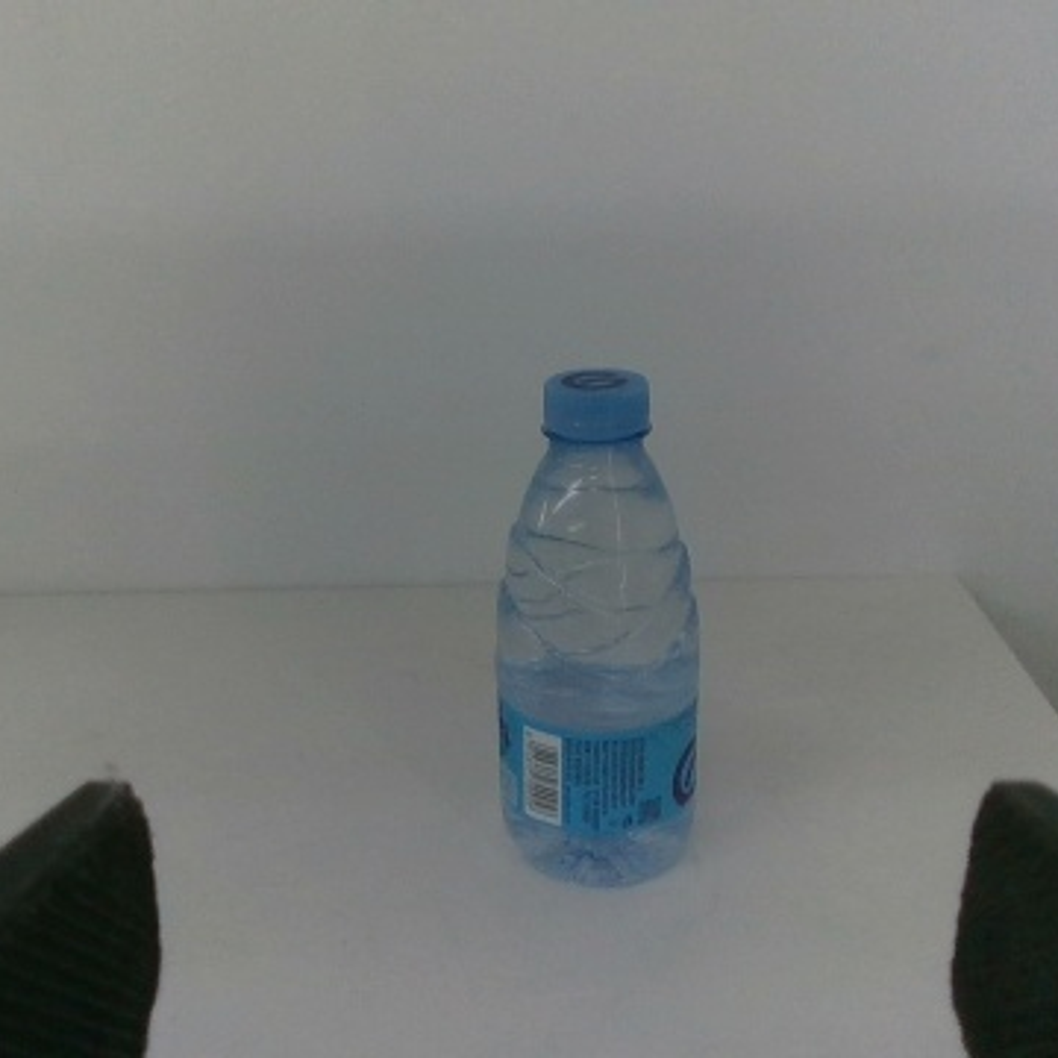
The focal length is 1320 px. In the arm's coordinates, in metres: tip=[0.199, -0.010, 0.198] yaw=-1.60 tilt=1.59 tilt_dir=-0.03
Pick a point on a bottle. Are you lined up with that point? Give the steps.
Bottle: pixel (595, 636)
Going straight down, the gripper lands: below the picture
Gap right in the picture ≈ 0.022 m
Gap up in the picture ≈ 0.263 m
Picture right, in the arm's axes = (cos(yaw), sin(yaw)) = (cos(-1.60), sin(-1.60)) = (-0.029, -1.000)
Picture up, in the arm's axes = (-sin(yaw), cos(yaw)) = (1.000, -0.029)
Move = gap right · picture right + gap up · picture up = 0.022 · (-0.029, -1.000) + 0.263 · (1.000, -0.029) = (0.262, -0.030) m
Target = tip + move = (0.199, -0.010) + (0.262, -0.030) = (0.461, -0.040) m
Distance to move = √(0.262² + (-0.030)²) = 0.264 m
Lined up (within 0.02 m)? 0.264 ≥ 0.02, so no
